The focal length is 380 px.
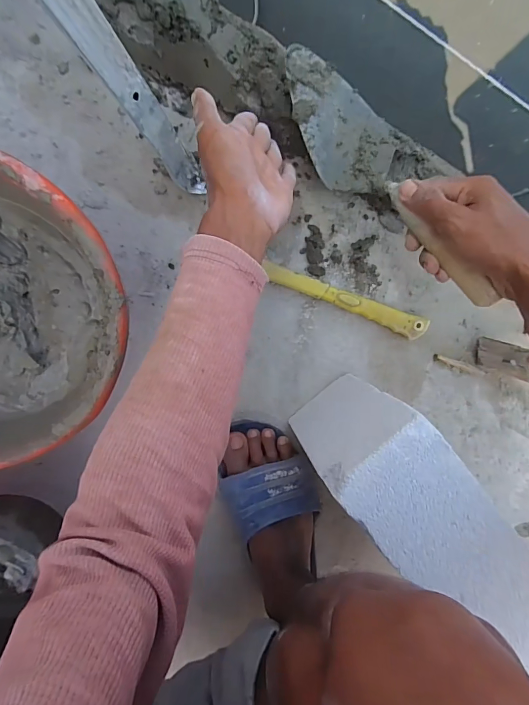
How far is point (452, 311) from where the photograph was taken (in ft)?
1.66

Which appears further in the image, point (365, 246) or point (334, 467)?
point (365, 246)

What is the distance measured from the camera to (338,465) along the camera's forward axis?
33.2 centimetres

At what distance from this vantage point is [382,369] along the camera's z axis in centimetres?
50.5

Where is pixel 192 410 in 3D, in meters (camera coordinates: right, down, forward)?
(-0.049, 0.040, 0.262)

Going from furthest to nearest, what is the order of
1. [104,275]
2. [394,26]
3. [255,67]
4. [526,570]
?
[394,26]
[255,67]
[526,570]
[104,275]

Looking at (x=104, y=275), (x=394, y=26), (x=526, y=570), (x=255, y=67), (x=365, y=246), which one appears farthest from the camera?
(x=394, y=26)

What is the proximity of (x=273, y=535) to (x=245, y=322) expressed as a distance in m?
0.28

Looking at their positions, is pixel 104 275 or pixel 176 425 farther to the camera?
pixel 104 275

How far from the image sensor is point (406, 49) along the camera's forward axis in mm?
1986

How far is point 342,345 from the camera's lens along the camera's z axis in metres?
0.50

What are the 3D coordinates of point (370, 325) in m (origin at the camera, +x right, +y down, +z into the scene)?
(0.136, -0.035, 0.491)

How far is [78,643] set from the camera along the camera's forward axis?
173 mm

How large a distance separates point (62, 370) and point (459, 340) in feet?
1.57

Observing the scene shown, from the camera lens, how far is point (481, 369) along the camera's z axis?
522mm

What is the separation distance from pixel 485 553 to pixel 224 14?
579 mm

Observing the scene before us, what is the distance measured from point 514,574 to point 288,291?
363 mm

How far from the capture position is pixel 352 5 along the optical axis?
1876mm

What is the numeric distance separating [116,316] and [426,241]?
286 mm

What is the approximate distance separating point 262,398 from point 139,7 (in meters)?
0.44

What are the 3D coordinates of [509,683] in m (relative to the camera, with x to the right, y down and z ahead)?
(0.081, 0.109, 0.126)

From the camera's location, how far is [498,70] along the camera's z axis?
1.84 metres

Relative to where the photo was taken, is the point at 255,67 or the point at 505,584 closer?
the point at 505,584
